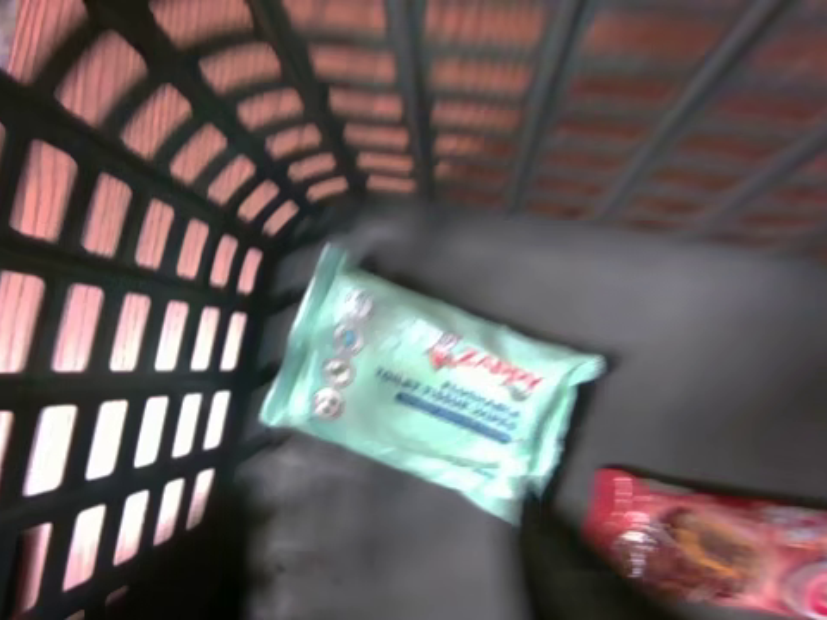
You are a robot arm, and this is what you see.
Along the hand's own axes, what displacement gets it to the red packet at pixel (750, 553) (metres)? Return JSON. Positive means left and down and forward.
=> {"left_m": -0.147, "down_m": 0.110, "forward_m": 0.083}
Lateral offset, tool tip to the pale green packet at pixel (410, 381) (metres)? Return JSON. Count left as positive.
=> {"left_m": -0.014}
how far ahead of the gripper tips is the pale green packet at pixel (410, 381) along its axis
Measure in metres. Return JSON.
=> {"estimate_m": 0.130}
